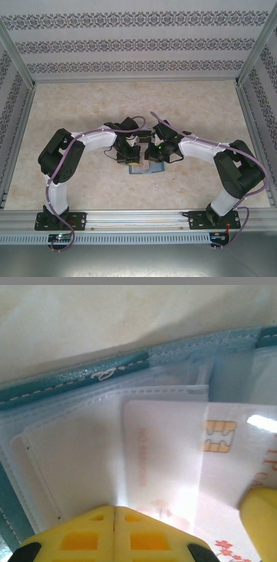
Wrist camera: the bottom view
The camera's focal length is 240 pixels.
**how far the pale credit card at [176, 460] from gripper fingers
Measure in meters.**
0.036 meters

